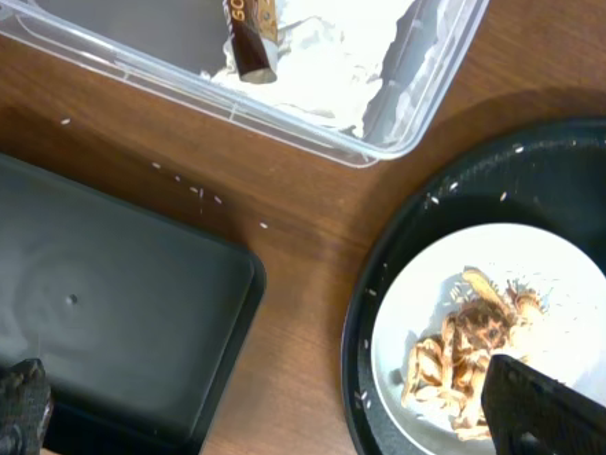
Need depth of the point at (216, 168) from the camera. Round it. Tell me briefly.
0.34 m, roughly.

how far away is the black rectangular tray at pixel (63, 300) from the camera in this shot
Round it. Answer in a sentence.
It's 0.34 m away.

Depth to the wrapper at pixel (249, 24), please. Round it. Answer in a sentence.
The camera is 0.29 m from the wrapper at pixel (249, 24).

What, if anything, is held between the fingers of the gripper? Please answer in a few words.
Nothing is held.

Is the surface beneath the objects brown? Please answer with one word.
Yes

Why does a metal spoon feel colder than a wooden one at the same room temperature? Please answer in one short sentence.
Metal conducts heat away from the hand faster than wood does.

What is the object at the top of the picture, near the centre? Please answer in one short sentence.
It is a clear plastic container.

